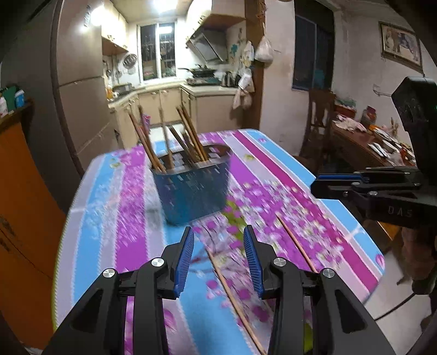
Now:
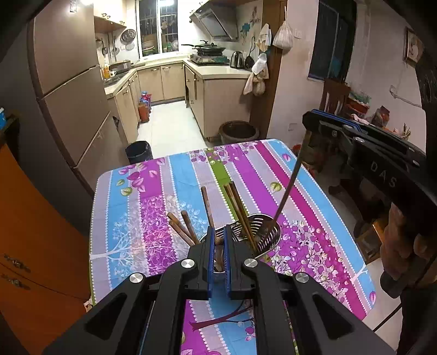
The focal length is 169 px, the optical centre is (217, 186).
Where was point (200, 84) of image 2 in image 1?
[193, 102]
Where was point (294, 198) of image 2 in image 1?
[267, 166]
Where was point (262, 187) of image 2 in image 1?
[235, 158]
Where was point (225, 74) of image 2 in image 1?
[215, 91]
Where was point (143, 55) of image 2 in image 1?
[144, 79]
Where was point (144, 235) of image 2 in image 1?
[121, 192]
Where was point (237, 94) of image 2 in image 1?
[228, 110]
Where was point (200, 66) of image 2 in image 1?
[194, 87]
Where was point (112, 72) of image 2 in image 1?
[115, 93]
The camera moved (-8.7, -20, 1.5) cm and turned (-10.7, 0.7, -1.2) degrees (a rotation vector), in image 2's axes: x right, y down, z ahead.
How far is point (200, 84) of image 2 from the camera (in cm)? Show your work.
Match in image 1: (193, 102)
Lens distortion: too large to triangulate
Depth by eye ≈ 143.2 cm
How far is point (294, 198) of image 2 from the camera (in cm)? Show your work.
Match in image 1: (267, 166)
Lens distortion: too large to triangulate
Depth by eye ≈ 49.8 cm
